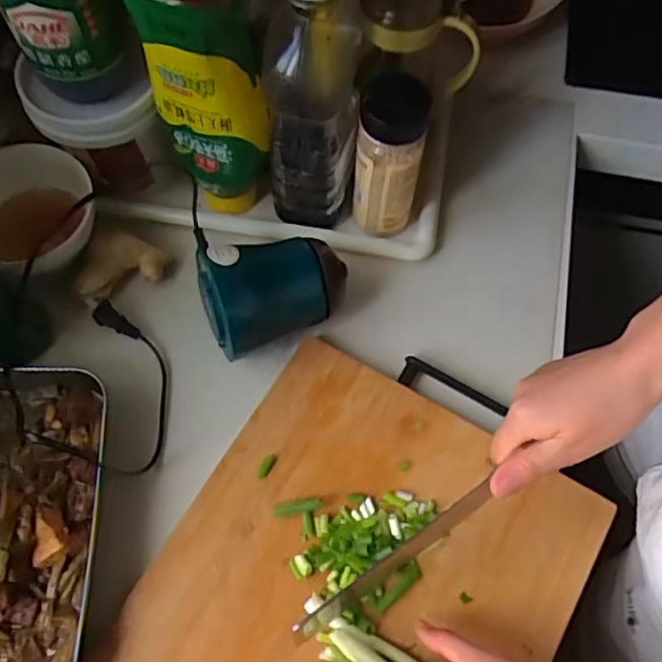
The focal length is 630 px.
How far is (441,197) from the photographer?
0.658m

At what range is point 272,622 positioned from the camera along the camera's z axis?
45.5 centimetres

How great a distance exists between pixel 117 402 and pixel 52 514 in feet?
0.345

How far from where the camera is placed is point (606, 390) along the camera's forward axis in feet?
1.244

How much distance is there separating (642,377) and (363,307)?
282mm

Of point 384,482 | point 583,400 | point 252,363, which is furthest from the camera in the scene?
point 252,363

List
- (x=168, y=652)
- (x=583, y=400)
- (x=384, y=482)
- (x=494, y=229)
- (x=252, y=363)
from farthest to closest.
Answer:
1. (x=494, y=229)
2. (x=252, y=363)
3. (x=384, y=482)
4. (x=168, y=652)
5. (x=583, y=400)

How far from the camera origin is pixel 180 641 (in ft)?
1.462

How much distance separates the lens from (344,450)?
520mm

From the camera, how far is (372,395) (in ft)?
1.776

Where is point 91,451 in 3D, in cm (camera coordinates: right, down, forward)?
(-19.9, 10.1, 51.4)

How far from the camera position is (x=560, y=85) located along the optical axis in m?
0.747

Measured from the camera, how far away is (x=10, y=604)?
17.87 inches

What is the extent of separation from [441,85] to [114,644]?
0.611 m

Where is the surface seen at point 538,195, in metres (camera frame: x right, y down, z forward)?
(0.221, -0.144, 0.682)

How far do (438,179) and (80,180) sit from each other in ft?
1.166

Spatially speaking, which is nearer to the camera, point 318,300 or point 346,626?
point 346,626

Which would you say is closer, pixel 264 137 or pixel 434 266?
pixel 264 137

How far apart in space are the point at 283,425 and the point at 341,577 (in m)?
0.133

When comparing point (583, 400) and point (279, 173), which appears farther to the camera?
point (279, 173)

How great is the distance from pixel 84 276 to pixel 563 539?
47.1 cm

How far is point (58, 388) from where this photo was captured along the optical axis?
534mm

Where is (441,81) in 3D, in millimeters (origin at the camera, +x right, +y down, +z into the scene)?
(116, -262, 683)
